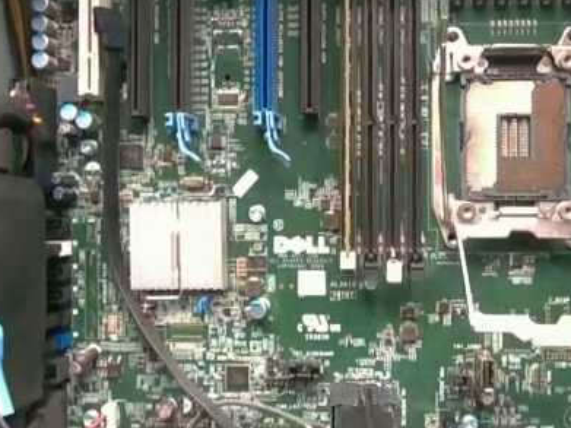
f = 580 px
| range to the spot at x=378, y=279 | 26.9 cm |
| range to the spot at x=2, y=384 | 19.7 cm |
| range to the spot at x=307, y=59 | 27.2 cm |
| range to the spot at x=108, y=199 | 28.3 cm |
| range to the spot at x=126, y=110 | 28.7 cm |
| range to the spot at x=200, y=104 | 28.3 cm |
